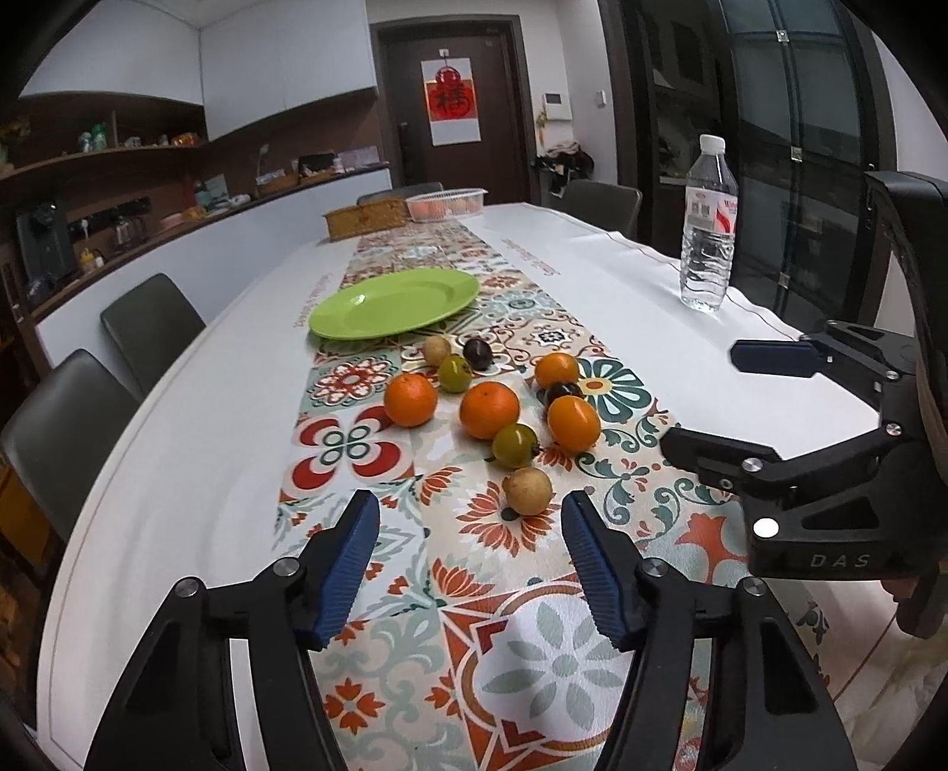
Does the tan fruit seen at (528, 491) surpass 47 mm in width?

No.

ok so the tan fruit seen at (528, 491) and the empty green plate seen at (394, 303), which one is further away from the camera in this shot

The empty green plate lies farther out.

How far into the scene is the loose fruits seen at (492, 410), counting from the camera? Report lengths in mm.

About 231 mm from the camera.

